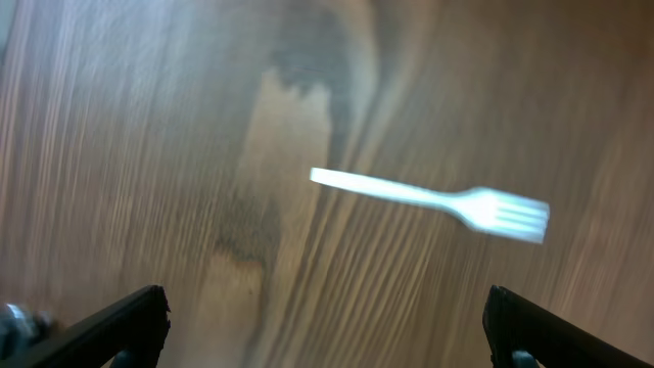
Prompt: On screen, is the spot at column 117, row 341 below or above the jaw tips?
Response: Below.

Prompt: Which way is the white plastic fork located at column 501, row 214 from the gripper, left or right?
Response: Right.

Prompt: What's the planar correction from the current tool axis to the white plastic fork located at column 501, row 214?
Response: Right: 5.3in, down: 2.4in.

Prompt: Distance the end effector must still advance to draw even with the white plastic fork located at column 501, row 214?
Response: 5.9in.

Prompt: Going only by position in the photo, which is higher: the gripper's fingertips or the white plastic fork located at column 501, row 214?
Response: The white plastic fork located at column 501, row 214.

